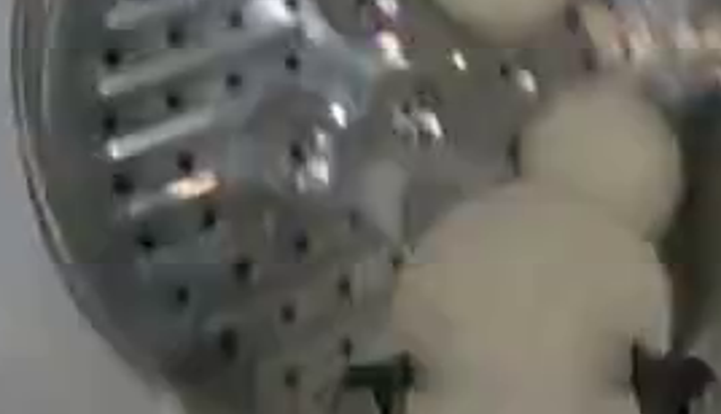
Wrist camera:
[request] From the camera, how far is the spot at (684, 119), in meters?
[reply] Seen from the camera, the spot at (684, 119) lies at a depth of 0.388 meters.
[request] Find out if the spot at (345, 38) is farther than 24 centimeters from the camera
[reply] yep
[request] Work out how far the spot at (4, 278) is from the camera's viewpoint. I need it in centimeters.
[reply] In camera coordinates, the spot at (4, 278) has a depth of 46.2 centimeters.
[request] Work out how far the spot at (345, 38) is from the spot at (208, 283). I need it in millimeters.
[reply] As the crow flies, the spot at (345, 38) to the spot at (208, 283) is 114 millimeters.
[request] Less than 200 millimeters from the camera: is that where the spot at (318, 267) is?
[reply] nope
